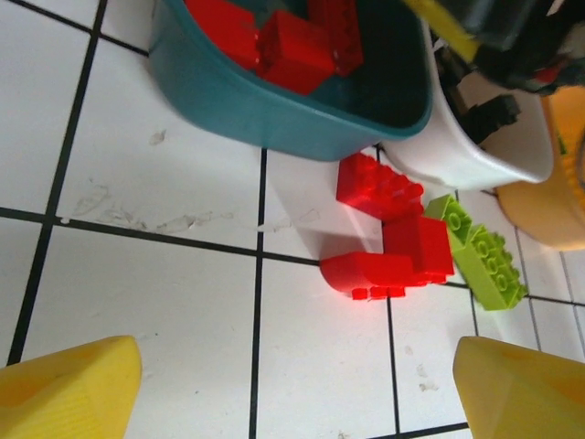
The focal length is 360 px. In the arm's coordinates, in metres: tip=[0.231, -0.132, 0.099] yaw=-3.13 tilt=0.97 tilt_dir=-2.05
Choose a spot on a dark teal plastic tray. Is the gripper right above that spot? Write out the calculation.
Dark teal plastic tray: at (372, 105)
Spot straight below the gripper: (181, 353)
Gap right in the picture ~ 0.106 m
Gap up in the picture ~ 0.162 m
Picture right, in the arm's axes = (cos(yaw), sin(yaw)) = (cos(-3.13), sin(-3.13)) = (-1.000, -0.012)
Picture up, in the arm's axes = (-sin(yaw), cos(yaw)) = (0.012, -1.000)
Move = gap right * picture right + gap up * picture up = 0.106 * (-1.000, -0.012) + 0.162 * (0.012, -1.000) = (-0.104, -0.163) m
Goal = tip + move = (0.231, -0.132) + (-0.104, -0.163) = (0.127, -0.295) m
Distance to move = sqrt((-0.104)**2 + (-0.163)**2) = 0.193 m
Lined up (within 0.02 m)? 0.193 >= 0.02, so no
